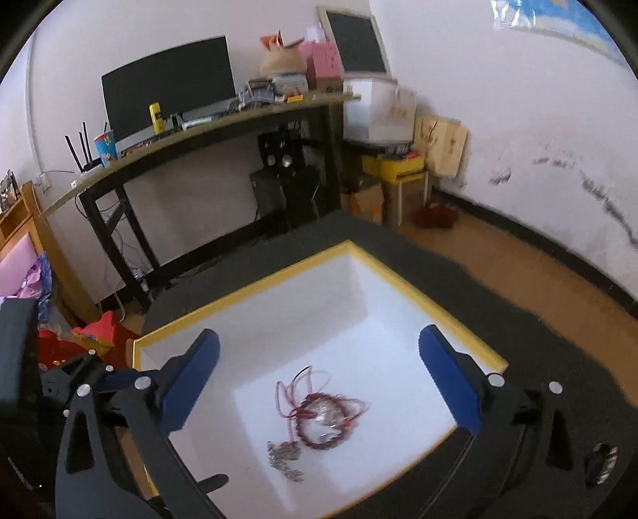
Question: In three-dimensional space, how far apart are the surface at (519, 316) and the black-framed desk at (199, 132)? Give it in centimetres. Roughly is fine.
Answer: 84 cm

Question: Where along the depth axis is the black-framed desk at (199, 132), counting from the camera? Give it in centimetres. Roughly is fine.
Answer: 56 cm

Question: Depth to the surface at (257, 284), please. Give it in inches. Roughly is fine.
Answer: 11 in

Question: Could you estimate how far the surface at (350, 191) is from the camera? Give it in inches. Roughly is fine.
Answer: 46 in

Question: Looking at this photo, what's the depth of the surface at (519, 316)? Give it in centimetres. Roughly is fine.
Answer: 29 cm

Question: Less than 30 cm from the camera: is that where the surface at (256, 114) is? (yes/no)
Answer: no

